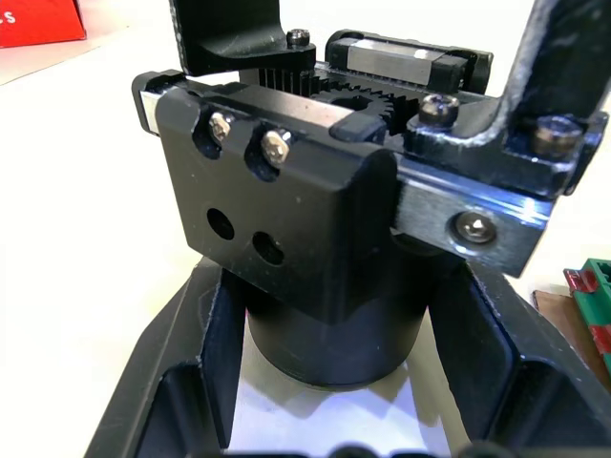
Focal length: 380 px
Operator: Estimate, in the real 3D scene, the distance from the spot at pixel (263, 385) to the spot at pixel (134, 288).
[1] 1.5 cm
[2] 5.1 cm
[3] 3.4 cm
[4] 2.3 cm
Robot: [2]
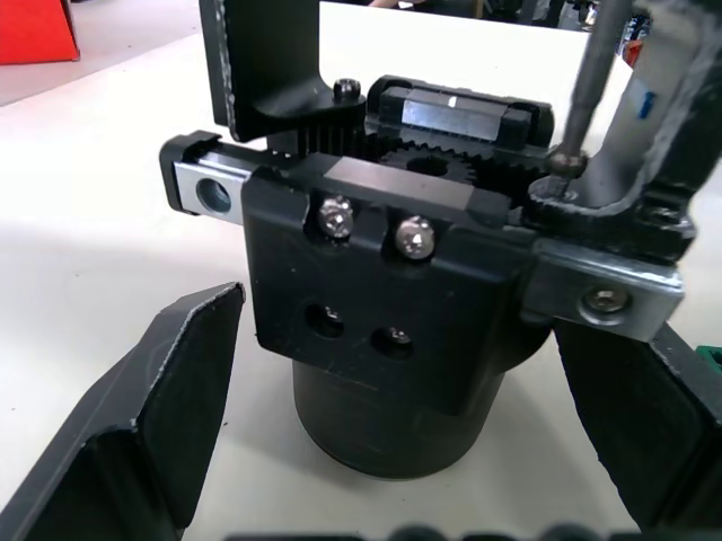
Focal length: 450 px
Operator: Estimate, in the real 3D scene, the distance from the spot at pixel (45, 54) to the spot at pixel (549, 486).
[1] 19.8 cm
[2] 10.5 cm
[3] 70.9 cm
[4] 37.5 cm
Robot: [4]
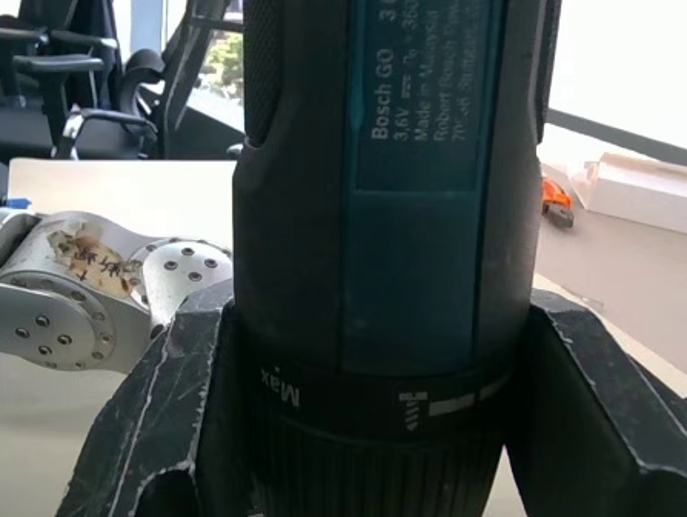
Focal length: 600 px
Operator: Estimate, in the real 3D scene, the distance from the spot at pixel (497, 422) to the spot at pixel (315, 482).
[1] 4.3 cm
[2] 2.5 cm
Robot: [2]
